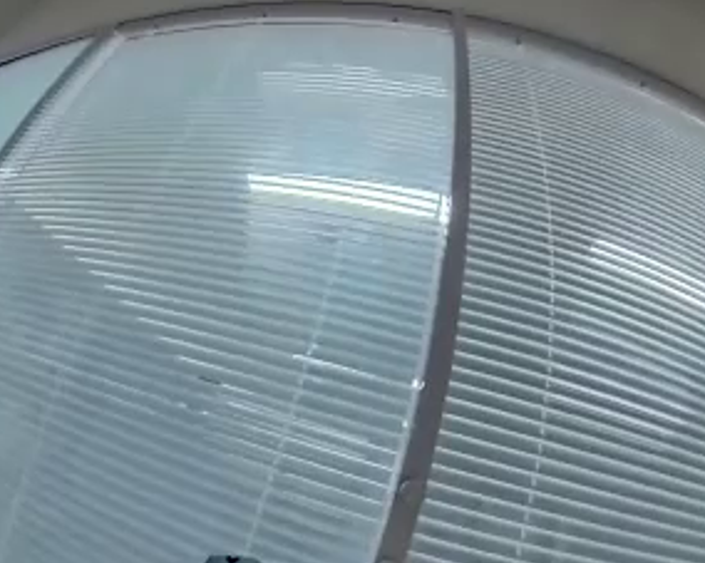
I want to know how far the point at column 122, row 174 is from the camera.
69.3 centimetres
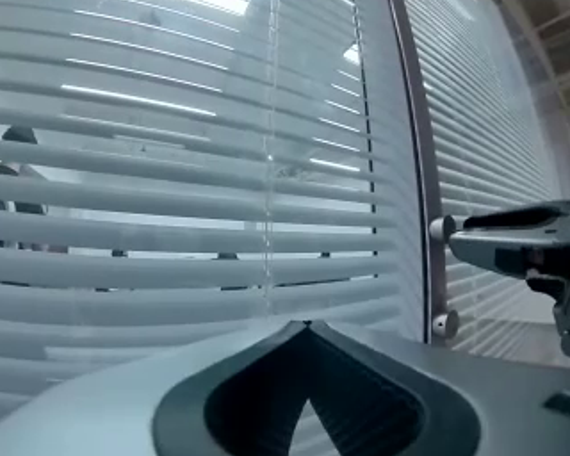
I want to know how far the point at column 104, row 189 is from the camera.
14.3 centimetres
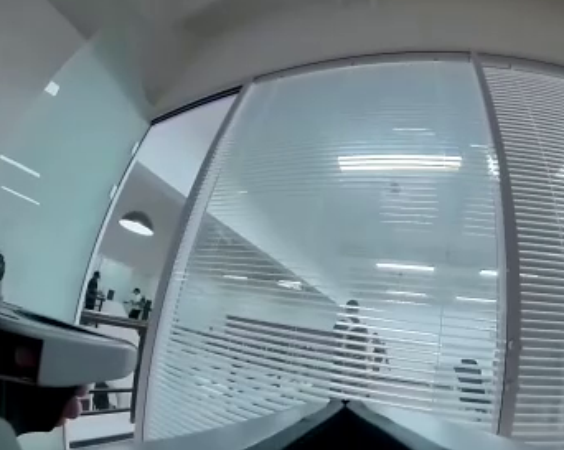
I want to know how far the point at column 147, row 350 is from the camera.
76.6 centimetres
